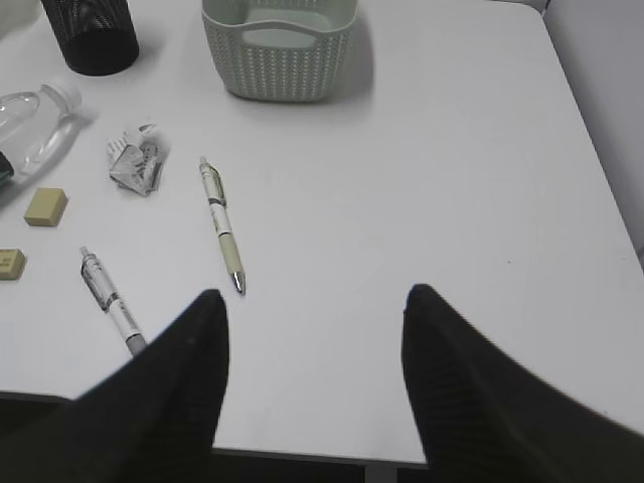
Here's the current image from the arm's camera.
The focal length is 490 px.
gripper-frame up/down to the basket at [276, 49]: Up 3.1 centimeters
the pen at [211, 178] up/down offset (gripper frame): Down 7.2 centimeters
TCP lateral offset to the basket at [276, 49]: Left 3.2 centimeters
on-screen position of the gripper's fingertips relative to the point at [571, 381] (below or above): Above
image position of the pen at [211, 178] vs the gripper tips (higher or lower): Higher
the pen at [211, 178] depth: 43.7 centimeters
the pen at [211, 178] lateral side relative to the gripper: Left
